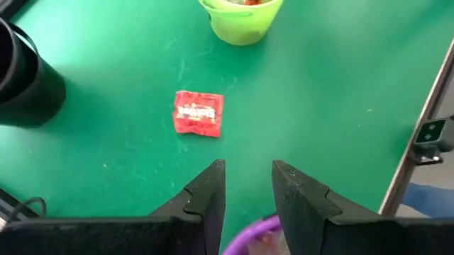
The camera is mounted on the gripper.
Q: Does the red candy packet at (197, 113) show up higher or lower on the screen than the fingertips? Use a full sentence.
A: In the picture, the red candy packet at (197, 113) appears higher than the fingertips.
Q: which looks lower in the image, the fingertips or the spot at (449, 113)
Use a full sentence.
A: The fingertips are lower in the image.
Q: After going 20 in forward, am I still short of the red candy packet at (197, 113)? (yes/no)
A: No
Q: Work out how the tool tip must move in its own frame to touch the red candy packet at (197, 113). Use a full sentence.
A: The hand-frame displacement from the fingertips to the red candy packet at (197, 113) is 6.2 cm left, 4.8 cm down and 26.5 cm forward.
